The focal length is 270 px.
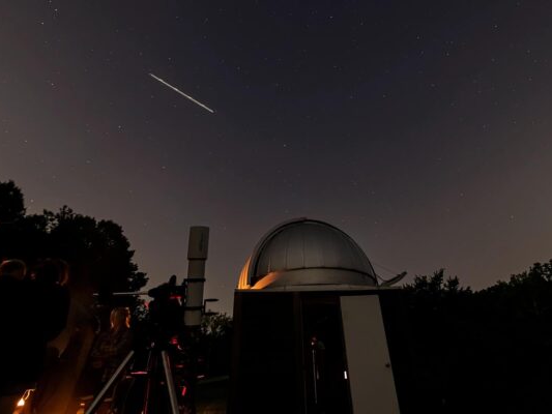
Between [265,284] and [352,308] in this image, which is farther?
[265,284]

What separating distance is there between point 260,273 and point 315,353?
312 cm

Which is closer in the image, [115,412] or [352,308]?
[115,412]

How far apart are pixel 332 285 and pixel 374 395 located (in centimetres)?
263

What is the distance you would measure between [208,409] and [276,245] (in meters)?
7.38

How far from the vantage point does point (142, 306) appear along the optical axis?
126ft

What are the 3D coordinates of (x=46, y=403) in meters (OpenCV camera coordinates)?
(-3.87, 3.35, 4.76)

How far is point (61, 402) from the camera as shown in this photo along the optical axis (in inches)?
223

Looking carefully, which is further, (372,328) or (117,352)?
(372,328)

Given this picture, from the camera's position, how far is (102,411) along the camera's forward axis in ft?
15.0

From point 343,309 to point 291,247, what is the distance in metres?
2.91

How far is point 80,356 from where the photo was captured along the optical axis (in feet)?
25.2

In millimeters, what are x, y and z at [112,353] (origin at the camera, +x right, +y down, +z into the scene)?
(-2615, 2383, 4481)

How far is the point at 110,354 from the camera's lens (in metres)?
4.49

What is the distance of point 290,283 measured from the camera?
8144 mm

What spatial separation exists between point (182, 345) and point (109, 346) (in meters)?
2.48

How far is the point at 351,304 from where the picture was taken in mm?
6796

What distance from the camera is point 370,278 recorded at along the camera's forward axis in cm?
928

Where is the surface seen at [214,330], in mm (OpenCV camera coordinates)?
(-10582, 22001, 48083)

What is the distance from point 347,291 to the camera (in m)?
6.83

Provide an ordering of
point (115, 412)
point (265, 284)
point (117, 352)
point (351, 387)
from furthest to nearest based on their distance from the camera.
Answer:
point (265, 284) > point (351, 387) > point (117, 352) > point (115, 412)

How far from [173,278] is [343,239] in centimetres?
803

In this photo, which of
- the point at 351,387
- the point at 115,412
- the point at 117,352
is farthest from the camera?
the point at 351,387
